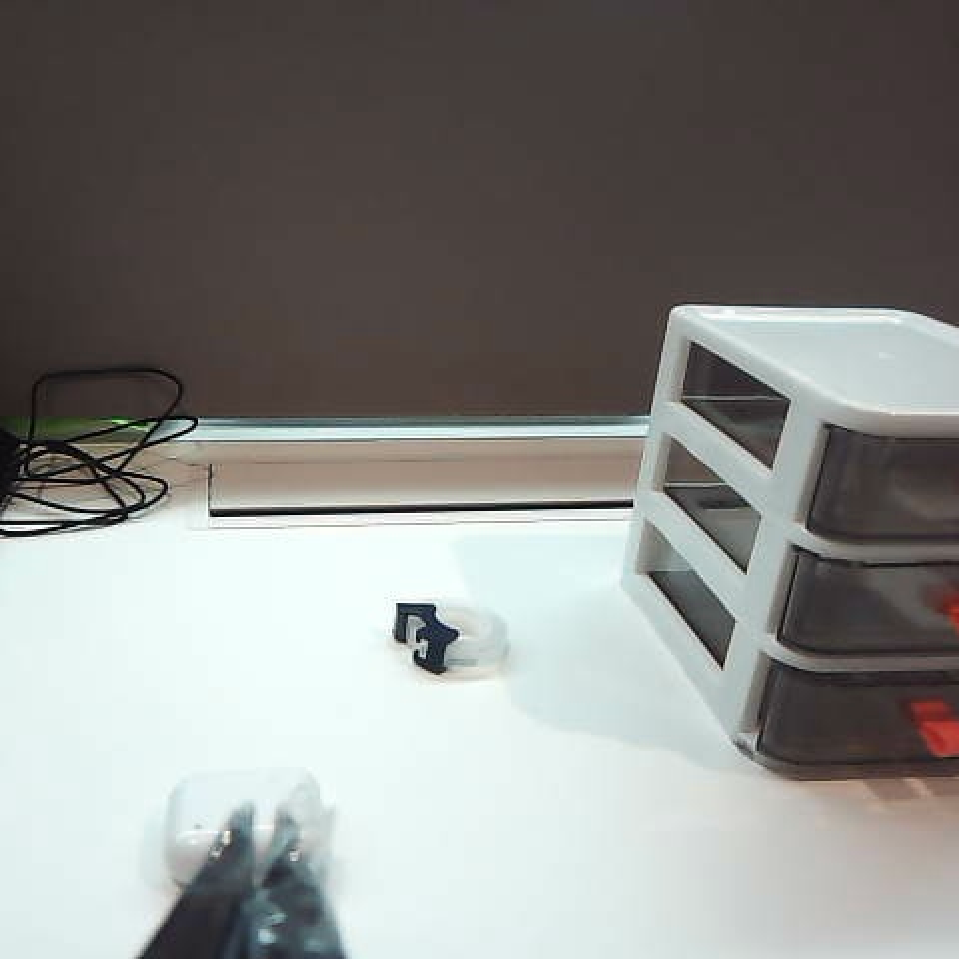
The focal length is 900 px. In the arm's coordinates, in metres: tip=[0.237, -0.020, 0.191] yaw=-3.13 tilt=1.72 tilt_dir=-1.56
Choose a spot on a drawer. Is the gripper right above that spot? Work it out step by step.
Drawer: at (848, 608)
Spot straight below the gripper: below the picture
Gap right in the picture: about 0.204 m
Gap up in the picture: about 0.242 m
Picture right, in the arm's axes = (cos(yaw), sin(yaw)) = (cos(-3.13), sin(-3.13)) = (-1.000, -0.012)
Picture up, in the arm's axes = (-sin(yaw), cos(yaw)) = (0.012, -1.000)
Move = gap right * picture right + gap up * picture up = 0.204 * (-1.000, -0.012) + 0.242 * (0.012, -1.000) = (-0.201, -0.244) m
Goal = tip + move = (0.237, -0.020) + (-0.201, -0.244) = (0.036, -0.264) m
Length of the move = sqrt((-0.201)^2 + (-0.244)^2) = 0.316 m
Lined up (within 0.02 m)? 0.316 >= 0.02, so no
